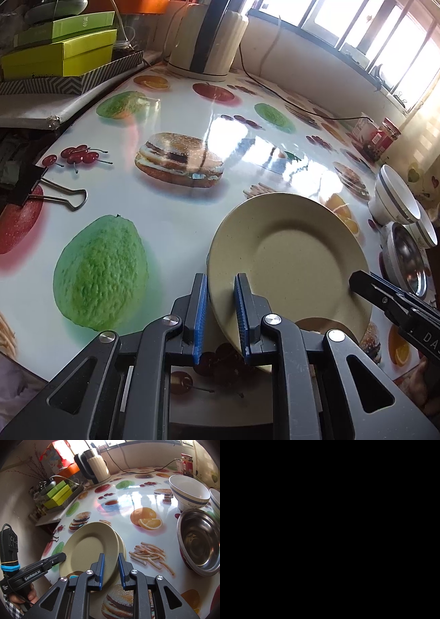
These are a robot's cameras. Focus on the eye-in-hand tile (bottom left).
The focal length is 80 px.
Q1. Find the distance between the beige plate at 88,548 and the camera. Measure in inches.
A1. 6.3 inches.

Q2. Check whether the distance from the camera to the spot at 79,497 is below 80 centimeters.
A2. Yes.

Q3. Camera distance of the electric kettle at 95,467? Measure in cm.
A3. 34.5 centimeters.

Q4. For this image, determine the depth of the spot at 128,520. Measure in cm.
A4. 19.8 centimeters.

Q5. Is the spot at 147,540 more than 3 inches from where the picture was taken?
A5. Yes.

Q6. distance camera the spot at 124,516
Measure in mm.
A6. 210 millimeters.

